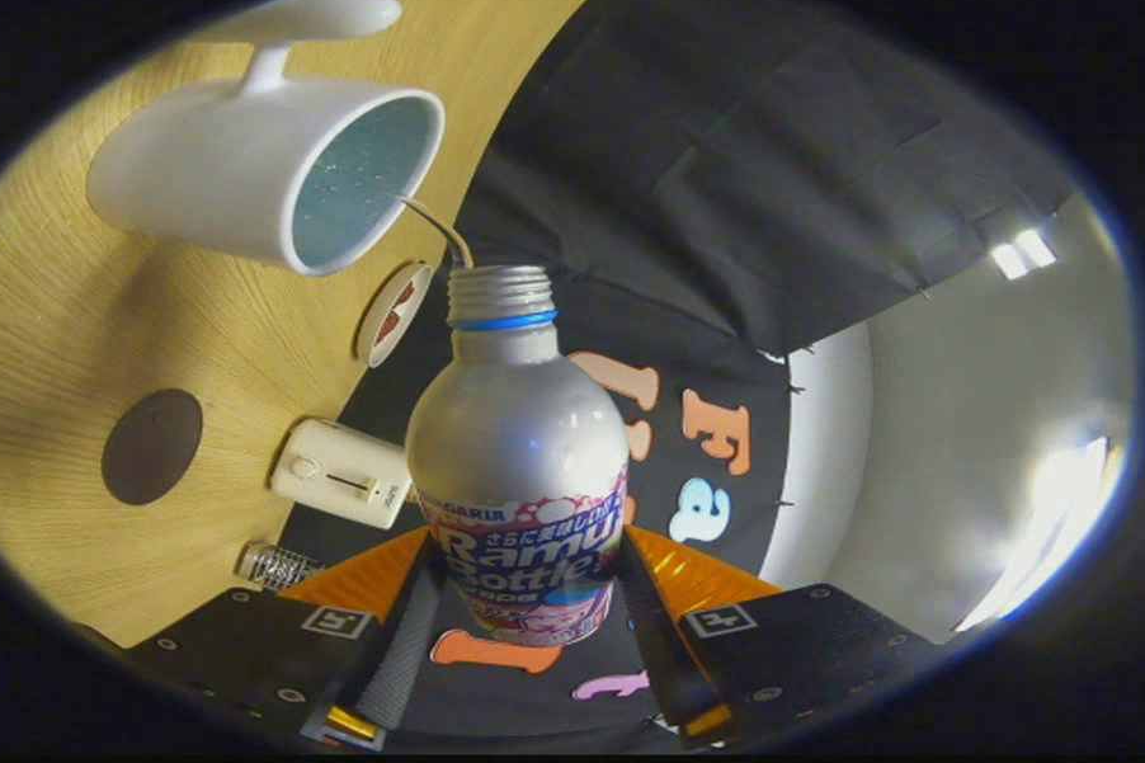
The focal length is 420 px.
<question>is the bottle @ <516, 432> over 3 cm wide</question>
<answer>yes</answer>
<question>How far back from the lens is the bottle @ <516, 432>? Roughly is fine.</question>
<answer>10 cm</answer>
